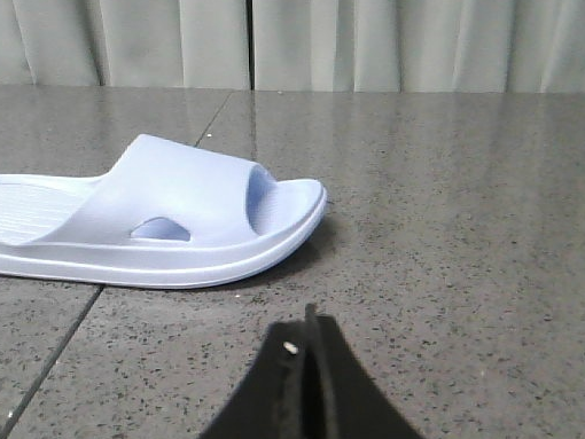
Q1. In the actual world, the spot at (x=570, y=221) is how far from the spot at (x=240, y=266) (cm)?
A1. 22.9 centimeters

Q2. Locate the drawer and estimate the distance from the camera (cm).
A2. Drawer not found

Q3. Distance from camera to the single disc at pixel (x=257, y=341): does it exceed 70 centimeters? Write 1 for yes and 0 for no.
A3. Not in view

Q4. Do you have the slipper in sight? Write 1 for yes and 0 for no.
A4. 1

